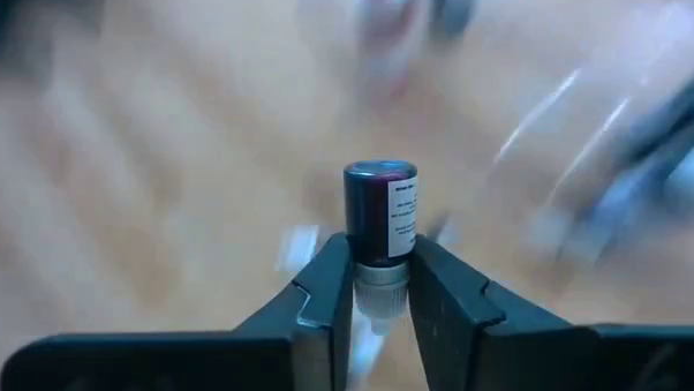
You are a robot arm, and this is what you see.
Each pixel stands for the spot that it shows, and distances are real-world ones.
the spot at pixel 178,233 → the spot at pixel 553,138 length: 27.6 cm
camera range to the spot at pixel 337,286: 7.4 cm
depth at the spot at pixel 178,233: 27.4 cm
